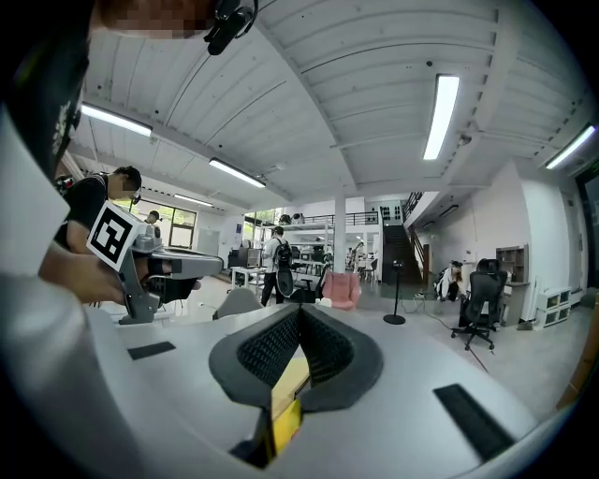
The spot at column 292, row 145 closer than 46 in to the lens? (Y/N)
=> N.
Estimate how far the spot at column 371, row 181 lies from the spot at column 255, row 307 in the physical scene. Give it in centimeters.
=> Around 330.4 cm.
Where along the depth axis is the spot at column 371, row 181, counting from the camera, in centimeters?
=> Looks like 294.6 cm.
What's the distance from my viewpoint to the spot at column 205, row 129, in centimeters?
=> Estimated at 161.6 cm.
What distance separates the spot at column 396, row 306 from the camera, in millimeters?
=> It's roughly 2146 mm from the lens.
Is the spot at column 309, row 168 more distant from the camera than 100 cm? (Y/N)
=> Y.
